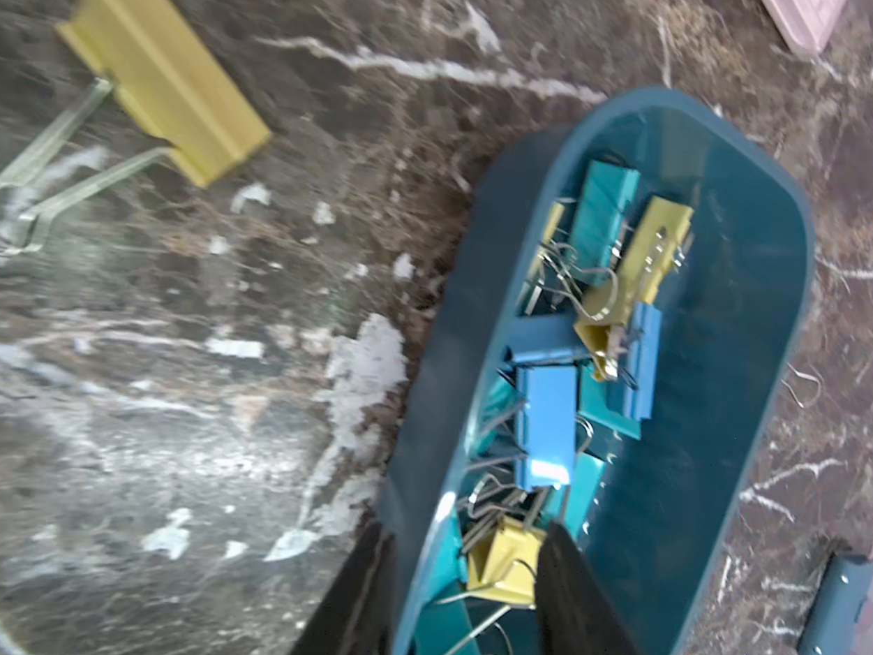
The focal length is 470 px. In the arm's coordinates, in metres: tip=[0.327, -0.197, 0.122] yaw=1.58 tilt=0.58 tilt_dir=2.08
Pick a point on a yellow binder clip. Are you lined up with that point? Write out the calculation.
Yellow binder clip: at (125, 31)
Going straight down, the gripper lands at: (329, 368)
Gap right in the picture ≈ -0.051 m
Gap up in the picture ≈ 0.104 m
Picture right, in the arm's axes = (cos(yaw), sin(yaw)) = (cos(1.58), sin(1.58)) = (-0.009, 1.000)
Picture up, in the arm's axes = (-sin(yaw), cos(yaw)) = (-1.000, -0.009)
Move = gap right × picture right + gap up × picture up = -0.051 × (-0.009, 1.000) + 0.104 × (-1.000, -0.009) = (-0.104, -0.052) m
New position = tip + move = (0.327, -0.197) + (-0.104, -0.052) = (0.223, -0.249) m
Length of the move = √((-0.104)² + (-0.052)²) = 0.116 m
Lined up (within 0.02 m)? 0.116 ≥ 0.02, so no
